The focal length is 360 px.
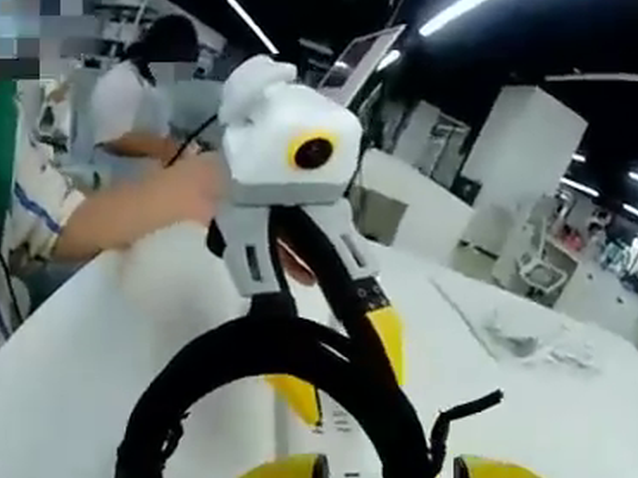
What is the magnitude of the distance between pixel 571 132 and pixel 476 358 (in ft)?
16.545

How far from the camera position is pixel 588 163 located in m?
4.548

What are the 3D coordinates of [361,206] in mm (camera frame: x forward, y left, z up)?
(2176, -248, 197)

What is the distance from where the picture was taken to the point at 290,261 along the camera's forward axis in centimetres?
26.8

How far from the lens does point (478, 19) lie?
3420 mm

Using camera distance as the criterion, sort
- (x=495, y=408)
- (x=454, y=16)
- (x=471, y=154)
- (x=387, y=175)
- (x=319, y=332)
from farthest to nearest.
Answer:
(x=471, y=154)
(x=454, y=16)
(x=387, y=175)
(x=495, y=408)
(x=319, y=332)

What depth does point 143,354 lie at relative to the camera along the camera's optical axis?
0.776ft

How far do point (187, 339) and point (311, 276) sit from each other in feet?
0.368

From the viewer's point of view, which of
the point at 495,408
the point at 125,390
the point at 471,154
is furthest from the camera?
the point at 471,154

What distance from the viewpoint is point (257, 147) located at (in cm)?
19.7

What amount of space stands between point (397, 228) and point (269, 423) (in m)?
2.022

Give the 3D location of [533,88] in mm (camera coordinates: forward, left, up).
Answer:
(3967, -2677, 2143)

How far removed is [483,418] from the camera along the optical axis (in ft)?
0.923

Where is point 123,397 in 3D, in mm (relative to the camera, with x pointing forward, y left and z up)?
(194, 131, -92)

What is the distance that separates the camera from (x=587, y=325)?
0.724m

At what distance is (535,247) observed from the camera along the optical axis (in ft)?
9.724

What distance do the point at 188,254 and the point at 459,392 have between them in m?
0.325

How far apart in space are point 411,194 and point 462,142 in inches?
136.80

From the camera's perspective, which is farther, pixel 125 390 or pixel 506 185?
pixel 506 185

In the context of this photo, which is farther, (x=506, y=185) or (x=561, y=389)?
(x=506, y=185)

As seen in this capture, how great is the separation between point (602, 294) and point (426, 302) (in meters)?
2.453

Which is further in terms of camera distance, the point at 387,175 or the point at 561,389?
the point at 387,175

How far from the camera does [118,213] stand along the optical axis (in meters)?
0.324
